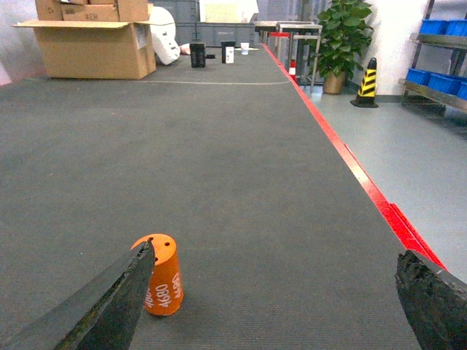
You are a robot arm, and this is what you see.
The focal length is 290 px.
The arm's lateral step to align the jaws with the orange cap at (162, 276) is 8.5 centimeters left.
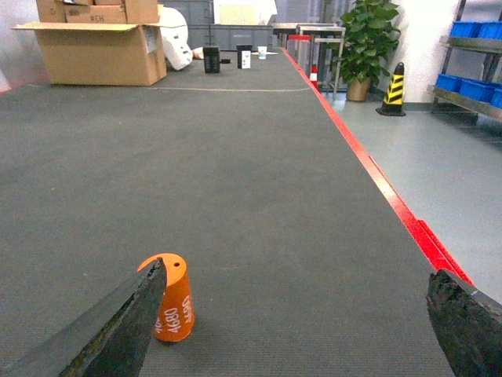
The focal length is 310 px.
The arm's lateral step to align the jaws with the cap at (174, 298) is 8.5 centimeters left.
